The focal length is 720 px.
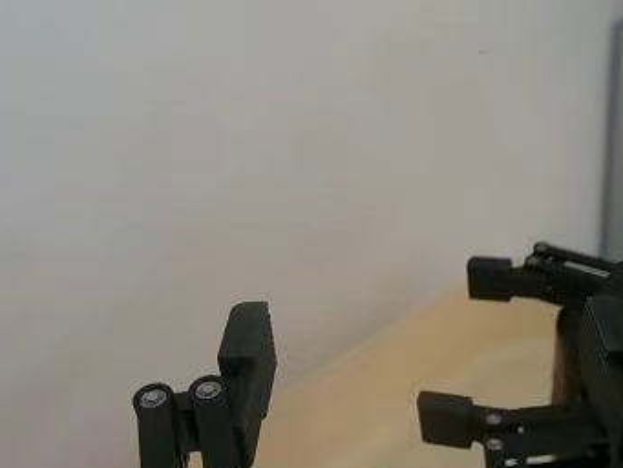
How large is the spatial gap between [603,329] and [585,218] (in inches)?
29.07

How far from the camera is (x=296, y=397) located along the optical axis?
0.460 meters

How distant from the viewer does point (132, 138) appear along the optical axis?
1.305 feet

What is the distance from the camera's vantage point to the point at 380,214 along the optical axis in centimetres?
54.4

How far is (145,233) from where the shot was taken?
416 millimetres

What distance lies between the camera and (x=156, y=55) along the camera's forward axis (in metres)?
0.395

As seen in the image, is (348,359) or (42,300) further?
(348,359)

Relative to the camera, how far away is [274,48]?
1.456 feet

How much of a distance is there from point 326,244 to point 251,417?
14.12 inches

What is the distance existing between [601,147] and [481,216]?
0.269 m

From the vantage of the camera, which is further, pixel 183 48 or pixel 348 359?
pixel 348 359

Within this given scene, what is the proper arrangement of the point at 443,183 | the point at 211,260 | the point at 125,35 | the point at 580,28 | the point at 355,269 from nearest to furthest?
1. the point at 125,35
2. the point at 211,260
3. the point at 355,269
4. the point at 443,183
5. the point at 580,28

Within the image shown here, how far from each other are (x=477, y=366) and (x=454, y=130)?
198mm

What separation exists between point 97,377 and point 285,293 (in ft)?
0.441

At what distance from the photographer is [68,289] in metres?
0.394

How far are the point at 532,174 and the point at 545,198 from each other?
4.8 centimetres

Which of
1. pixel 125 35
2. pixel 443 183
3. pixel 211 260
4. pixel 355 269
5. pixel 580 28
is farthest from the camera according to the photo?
pixel 580 28

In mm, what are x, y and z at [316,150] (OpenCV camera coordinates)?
(5, -55, 485)

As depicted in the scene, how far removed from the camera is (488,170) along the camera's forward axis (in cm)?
65.8

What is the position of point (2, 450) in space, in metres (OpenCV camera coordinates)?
(-0.159, 0.113, 0.390)

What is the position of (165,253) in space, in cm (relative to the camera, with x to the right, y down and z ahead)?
(-8.2, 1.1, 42.7)

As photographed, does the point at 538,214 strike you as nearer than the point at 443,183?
No

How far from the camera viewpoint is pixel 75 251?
392 mm
